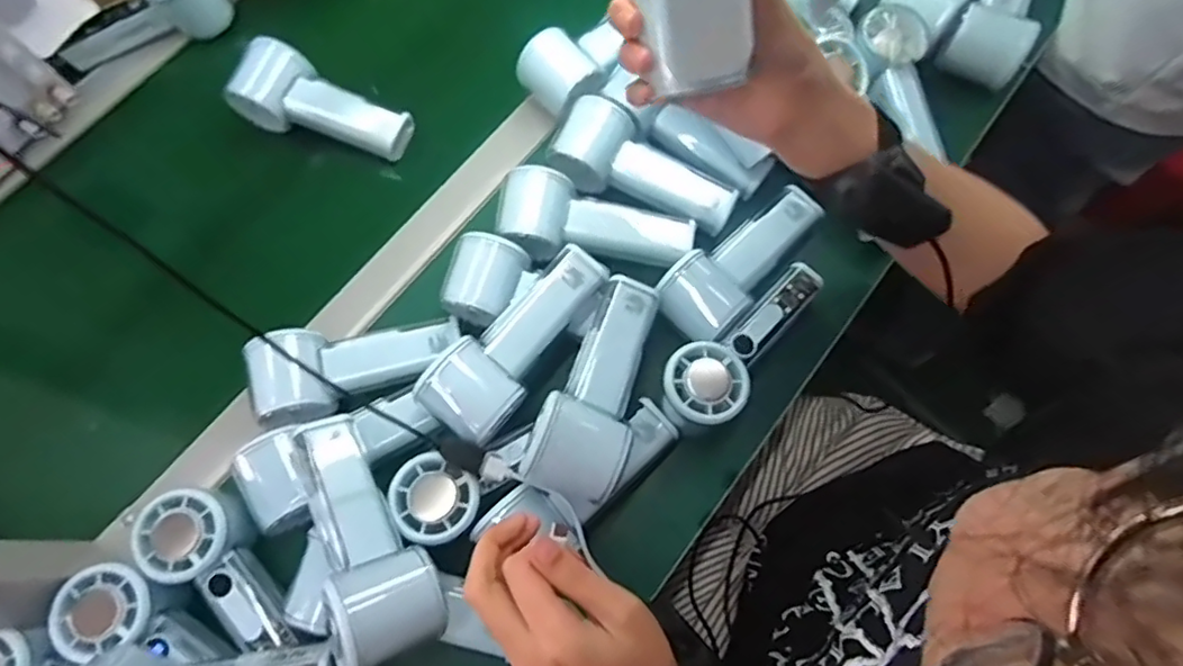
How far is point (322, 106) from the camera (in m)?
0.532
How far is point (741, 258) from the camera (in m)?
0.466
